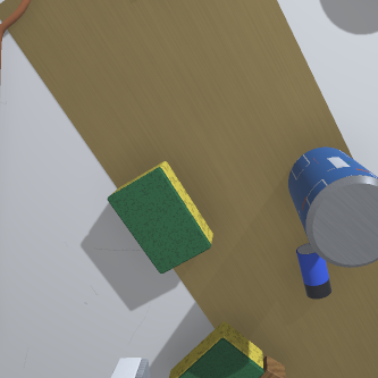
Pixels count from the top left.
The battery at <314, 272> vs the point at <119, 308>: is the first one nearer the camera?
Yep.
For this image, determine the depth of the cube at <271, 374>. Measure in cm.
Its depth is about 40.2 cm.
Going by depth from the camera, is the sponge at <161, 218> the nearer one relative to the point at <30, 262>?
Yep.
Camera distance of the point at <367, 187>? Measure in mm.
Roughly 242 mm from the viewpoint.
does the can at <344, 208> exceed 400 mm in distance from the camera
Nope.
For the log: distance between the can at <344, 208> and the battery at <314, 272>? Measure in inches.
~5.4 in
